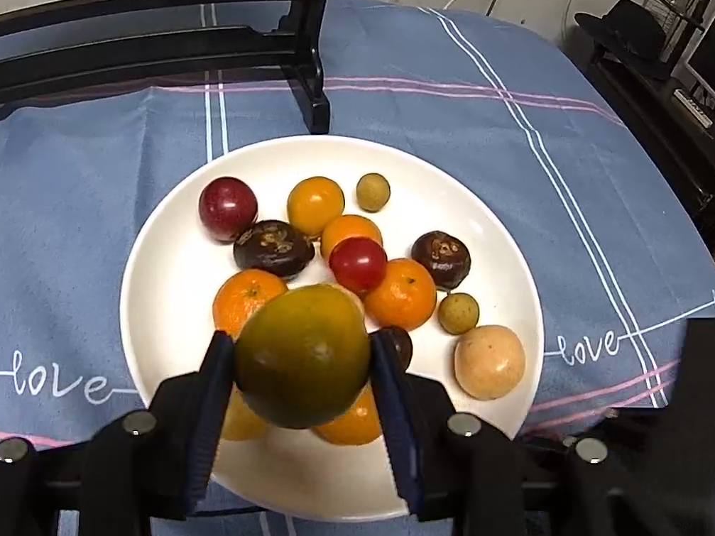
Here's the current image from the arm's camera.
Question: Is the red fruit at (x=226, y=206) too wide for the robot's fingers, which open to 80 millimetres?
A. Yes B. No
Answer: B.

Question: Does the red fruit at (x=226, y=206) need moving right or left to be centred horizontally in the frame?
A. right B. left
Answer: A.

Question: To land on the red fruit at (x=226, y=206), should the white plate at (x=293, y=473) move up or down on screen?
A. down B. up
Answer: B.

